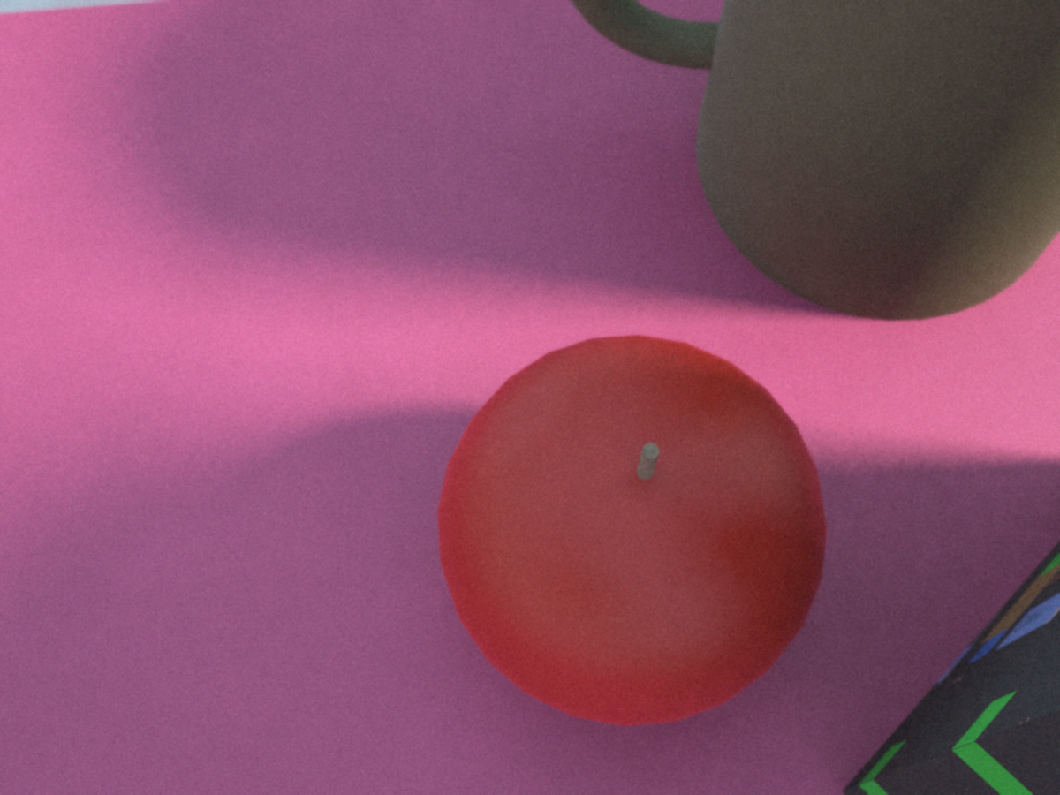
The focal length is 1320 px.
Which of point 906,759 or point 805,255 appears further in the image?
point 805,255

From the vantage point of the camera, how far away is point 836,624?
25.9 centimetres

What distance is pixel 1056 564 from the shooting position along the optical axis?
240mm

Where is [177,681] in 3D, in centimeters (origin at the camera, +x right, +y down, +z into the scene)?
(-6.8, 5.5, 25.4)

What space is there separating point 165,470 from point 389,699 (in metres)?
0.07

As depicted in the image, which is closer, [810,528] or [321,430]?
[810,528]

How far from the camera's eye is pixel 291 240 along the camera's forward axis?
11.38 inches

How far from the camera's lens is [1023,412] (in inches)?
10.82

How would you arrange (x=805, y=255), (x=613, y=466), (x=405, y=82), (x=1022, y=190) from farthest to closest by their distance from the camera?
(x=405, y=82), (x=805, y=255), (x=1022, y=190), (x=613, y=466)

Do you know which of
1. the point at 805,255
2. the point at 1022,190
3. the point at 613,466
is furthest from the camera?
the point at 805,255

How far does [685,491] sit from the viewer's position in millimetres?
203

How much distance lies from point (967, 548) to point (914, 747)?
0.207 feet

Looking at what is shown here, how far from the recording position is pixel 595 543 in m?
0.20

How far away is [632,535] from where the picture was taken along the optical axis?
0.661 feet

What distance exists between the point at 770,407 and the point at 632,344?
0.03 meters

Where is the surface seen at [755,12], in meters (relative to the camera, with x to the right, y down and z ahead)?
(0.040, -0.067, 0.231)

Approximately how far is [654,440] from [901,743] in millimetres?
74

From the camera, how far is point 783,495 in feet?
0.69

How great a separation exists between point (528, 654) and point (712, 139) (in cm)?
12.3

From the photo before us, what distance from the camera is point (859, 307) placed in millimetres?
278

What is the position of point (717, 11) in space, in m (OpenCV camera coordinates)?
(0.044, -0.091, 0.311)

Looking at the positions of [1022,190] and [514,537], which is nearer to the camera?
[514,537]
